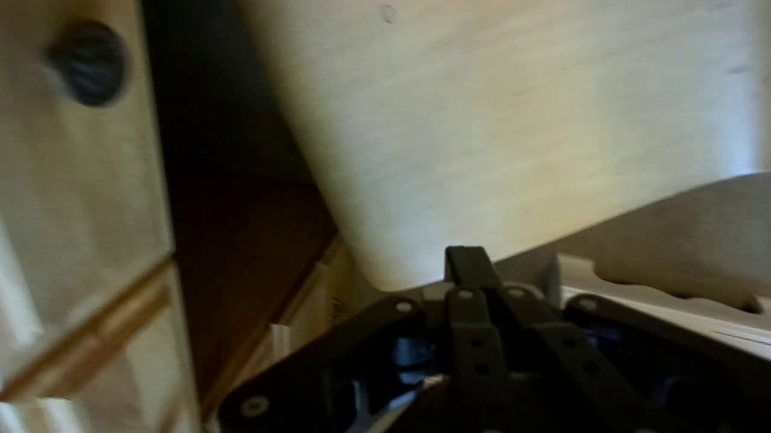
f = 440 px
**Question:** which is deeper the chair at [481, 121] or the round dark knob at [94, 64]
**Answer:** chair

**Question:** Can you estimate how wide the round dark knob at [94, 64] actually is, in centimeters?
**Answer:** 2.7

